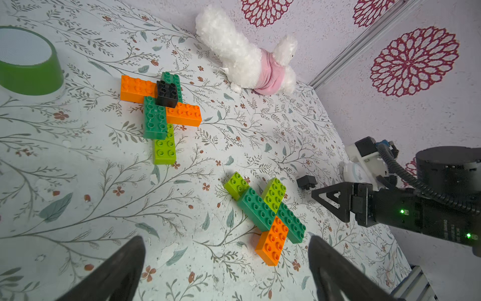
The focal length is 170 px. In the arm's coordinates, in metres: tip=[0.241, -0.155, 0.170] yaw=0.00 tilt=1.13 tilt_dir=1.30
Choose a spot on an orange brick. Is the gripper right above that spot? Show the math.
Orange brick: pixel (269, 247)
Spot straight below the gripper: (163, 257)
Offset right in the image ≈ 0.147 m
Offset up in the image ≈ 0.014 m
Image right, in the arm's axes = (cos(yaw), sin(yaw)) = (cos(0.00), sin(0.00)) = (1.000, 0.000)
Image up, in the arm's axes = (-sin(yaw), cos(yaw)) = (0.000, 1.000)
Move = offset right × image right + offset up × image up = 0.147 × (1.000, 0.000) + 0.014 × (0.000, 1.000) = (0.147, 0.014) m
New position = tip + move = (0.241, -0.155) + (0.147, 0.014) = (0.388, -0.141) m
Distance to move = √(0.147² + 0.014²) = 0.148 m
Lined up (within 0.02 m)? 0.148 ≥ 0.02, so no
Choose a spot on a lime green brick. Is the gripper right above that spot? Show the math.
Lime green brick: pixel (164, 156)
Spot straight below the gripper: (163, 257)
Offset right in the image ≈ -0.029 m
Offset up in the image ≈ 0.125 m
Image right, in the arm's axes = (cos(yaw), sin(yaw)) = (cos(0.00), sin(0.00)) = (1.000, 0.000)
Image up, in the arm's axes = (-sin(yaw), cos(yaw)) = (0.000, 1.000)
Move = offset right × image right + offset up × image up = -0.029 × (1.000, 0.000) + 0.125 × (0.000, 1.000) = (-0.029, 0.125) m
New position = tip + move = (0.241, -0.155) + (-0.029, 0.125) = (0.212, -0.030) m
Distance to move = √((-0.029)² + 0.125²) = 0.128 m
Lined up (within 0.02 m)? 0.128 ≥ 0.02, so no
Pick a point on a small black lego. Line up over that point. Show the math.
Small black lego: pixel (306, 182)
Spot straight below the gripper: (163, 257)
Offset right in the image ≈ 0.302 m
Offset up in the image ≈ 0.152 m
Image right, in the arm's axes = (cos(yaw), sin(yaw)) = (cos(0.00), sin(0.00)) = (1.000, 0.000)
Image up, in the arm's axes = (-sin(yaw), cos(yaw)) = (0.000, 1.000)
Move = offset right × image right + offset up × image up = 0.302 × (1.000, 0.000) + 0.152 × (0.000, 1.000) = (0.302, 0.152) m
New position = tip + move = (0.241, -0.155) + (0.302, 0.152) = (0.543, -0.003) m
Distance to move = √(0.302² + 0.152²) = 0.338 m
Lined up to begin with (within 0.02 m)? 0.338 ≥ 0.02, so no
